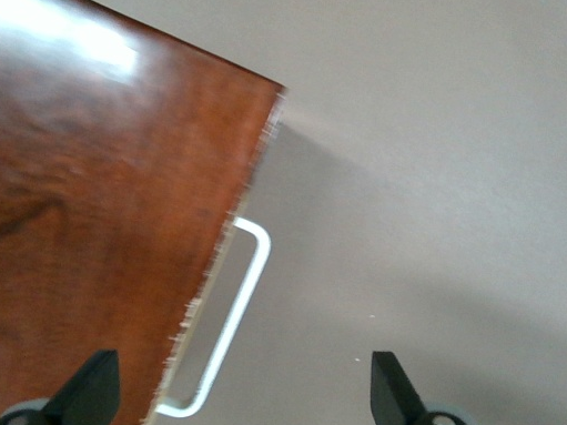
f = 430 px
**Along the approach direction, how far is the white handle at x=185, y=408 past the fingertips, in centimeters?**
That'd be 32 centimeters.

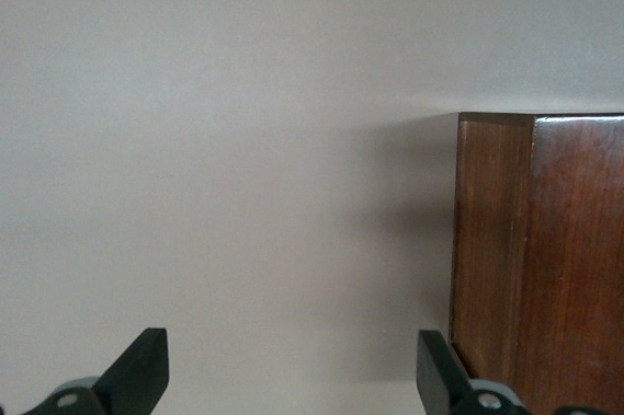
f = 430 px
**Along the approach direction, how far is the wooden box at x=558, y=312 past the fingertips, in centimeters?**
That'd be 23 centimeters.

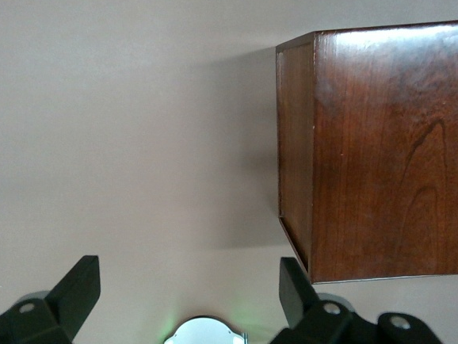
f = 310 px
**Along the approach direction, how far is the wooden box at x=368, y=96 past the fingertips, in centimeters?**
That'd be 22 centimeters.

